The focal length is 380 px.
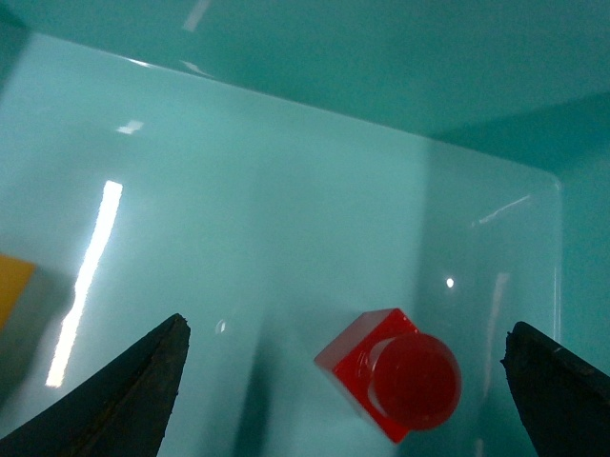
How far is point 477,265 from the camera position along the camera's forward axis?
17.8 cm

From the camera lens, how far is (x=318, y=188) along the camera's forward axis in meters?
0.174

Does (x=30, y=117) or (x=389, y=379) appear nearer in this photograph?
(x=389, y=379)

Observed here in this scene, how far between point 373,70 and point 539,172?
10.4cm

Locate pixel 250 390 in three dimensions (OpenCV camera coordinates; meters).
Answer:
(-0.024, 0.060, 0.152)

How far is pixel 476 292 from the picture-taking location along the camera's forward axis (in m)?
0.175

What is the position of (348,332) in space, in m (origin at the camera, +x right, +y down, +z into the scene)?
(0.015, 0.037, 0.152)

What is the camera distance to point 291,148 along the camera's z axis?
0.581 ft

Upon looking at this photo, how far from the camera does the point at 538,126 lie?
170 millimetres

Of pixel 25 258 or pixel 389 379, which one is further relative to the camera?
pixel 25 258

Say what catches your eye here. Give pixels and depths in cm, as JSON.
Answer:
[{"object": "red block", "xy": [396, 376], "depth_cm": 10.5}]

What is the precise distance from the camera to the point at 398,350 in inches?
4.22

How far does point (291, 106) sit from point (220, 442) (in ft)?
0.483

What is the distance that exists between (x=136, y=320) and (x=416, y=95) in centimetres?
14.9

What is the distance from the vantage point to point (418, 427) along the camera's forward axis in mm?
102

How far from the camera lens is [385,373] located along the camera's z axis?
0.106 meters

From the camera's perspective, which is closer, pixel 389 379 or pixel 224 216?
pixel 389 379

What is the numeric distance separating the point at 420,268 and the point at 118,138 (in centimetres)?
14.7
